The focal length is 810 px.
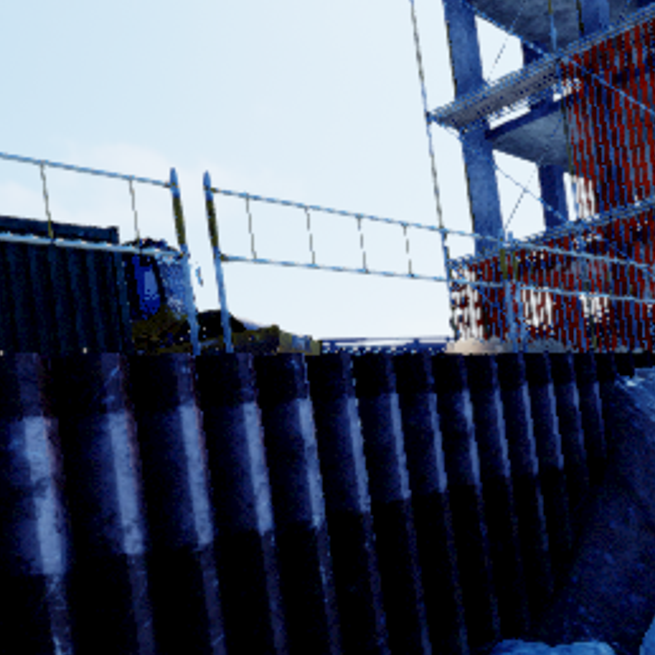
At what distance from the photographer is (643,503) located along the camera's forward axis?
8184mm

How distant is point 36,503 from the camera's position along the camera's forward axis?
179 inches

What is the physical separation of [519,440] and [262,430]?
3.20 m

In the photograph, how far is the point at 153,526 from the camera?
16.8 feet

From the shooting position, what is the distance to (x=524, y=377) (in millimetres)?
8098

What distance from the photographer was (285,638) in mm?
5441

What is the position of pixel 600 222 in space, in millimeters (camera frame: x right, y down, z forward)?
(6537, -2360, 19294)

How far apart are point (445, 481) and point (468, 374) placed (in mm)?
1212

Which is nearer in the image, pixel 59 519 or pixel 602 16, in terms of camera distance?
pixel 59 519

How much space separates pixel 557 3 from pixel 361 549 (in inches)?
905

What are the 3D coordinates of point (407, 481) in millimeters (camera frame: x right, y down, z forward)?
(683, 1314, 6609)

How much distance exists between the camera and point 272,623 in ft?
17.7

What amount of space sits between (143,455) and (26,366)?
927 mm

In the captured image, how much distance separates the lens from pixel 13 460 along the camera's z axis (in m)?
4.57

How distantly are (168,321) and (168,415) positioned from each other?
10667 millimetres

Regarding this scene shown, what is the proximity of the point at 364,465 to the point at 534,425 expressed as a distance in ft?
9.04

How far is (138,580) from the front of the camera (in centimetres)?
482

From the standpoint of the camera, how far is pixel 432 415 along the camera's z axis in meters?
7.00

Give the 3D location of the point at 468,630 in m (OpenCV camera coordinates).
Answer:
(1.29, 2.78, 6.97)
